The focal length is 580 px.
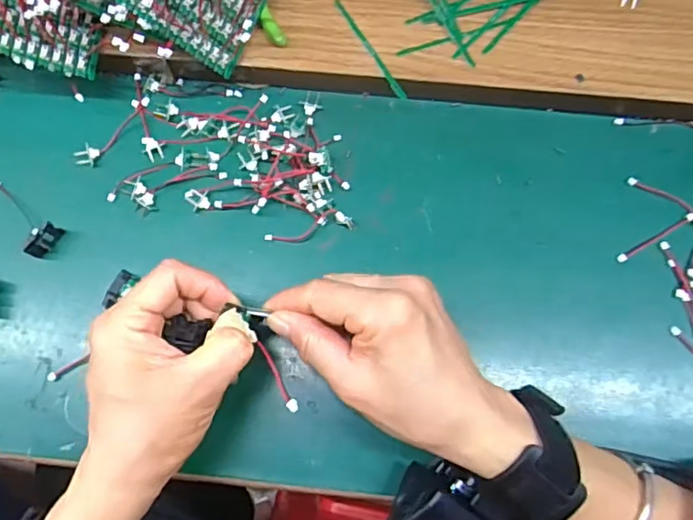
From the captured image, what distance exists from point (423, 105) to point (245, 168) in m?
0.130

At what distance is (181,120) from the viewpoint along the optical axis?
391 mm

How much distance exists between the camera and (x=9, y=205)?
380 mm

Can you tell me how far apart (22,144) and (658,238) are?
16.83 inches

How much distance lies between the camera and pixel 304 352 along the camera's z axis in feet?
0.966

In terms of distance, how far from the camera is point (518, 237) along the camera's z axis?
0.384 metres

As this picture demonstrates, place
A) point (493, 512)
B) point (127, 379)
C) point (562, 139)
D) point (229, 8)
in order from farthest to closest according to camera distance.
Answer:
point (562, 139), point (229, 8), point (493, 512), point (127, 379)

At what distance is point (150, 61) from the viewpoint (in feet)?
1.280

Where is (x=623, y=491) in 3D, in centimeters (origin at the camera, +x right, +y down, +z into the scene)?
(13.6, 11.2, 30.6)

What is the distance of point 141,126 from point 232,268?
11.9 cm

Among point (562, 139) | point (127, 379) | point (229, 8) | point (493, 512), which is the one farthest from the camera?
point (562, 139)

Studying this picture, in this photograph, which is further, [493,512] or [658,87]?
[658,87]

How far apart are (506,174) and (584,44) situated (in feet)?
0.327

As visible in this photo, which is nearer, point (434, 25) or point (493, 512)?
point (493, 512)

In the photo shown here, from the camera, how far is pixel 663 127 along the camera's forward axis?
0.401 meters

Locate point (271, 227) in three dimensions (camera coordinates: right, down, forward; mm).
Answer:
(-49, -22, 376)

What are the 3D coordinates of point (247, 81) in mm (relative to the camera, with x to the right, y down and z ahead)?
(-69, -124, 390)

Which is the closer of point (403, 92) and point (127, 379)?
point (127, 379)

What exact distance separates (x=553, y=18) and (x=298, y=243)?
22.8cm

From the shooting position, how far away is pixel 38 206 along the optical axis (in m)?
0.380

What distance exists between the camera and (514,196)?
38.8cm

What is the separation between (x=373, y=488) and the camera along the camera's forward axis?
345mm

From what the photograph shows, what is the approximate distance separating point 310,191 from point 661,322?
0.761 ft
